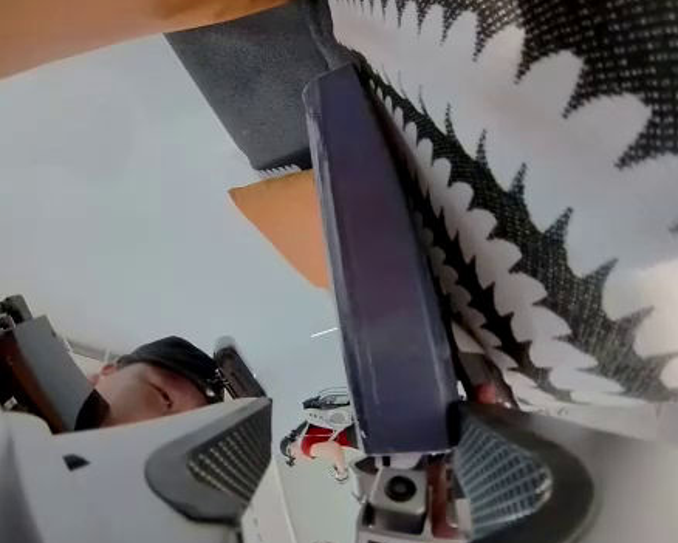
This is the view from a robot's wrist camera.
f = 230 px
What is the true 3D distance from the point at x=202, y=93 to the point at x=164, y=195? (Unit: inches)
13.9 inches
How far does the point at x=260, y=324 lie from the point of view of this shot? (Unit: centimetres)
151.0 centimetres
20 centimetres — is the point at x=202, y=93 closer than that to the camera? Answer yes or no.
no
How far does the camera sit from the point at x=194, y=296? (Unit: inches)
42.8 inches
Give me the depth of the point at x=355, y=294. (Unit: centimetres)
10.4 centimetres
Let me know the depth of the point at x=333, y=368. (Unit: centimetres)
283.8 centimetres
